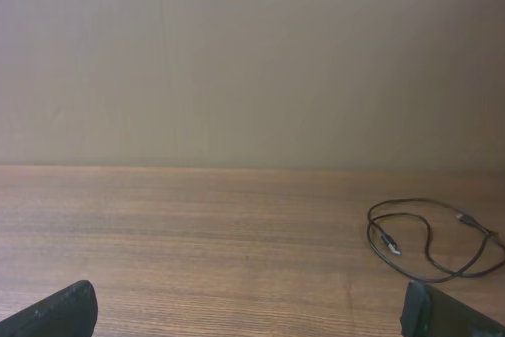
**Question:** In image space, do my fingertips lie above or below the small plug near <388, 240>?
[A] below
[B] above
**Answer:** A

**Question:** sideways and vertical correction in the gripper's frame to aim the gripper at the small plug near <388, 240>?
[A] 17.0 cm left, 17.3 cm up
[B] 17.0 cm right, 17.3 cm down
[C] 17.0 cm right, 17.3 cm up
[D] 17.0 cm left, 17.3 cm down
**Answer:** B

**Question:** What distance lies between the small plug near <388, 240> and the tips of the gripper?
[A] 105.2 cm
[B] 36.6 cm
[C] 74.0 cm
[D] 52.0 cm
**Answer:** B

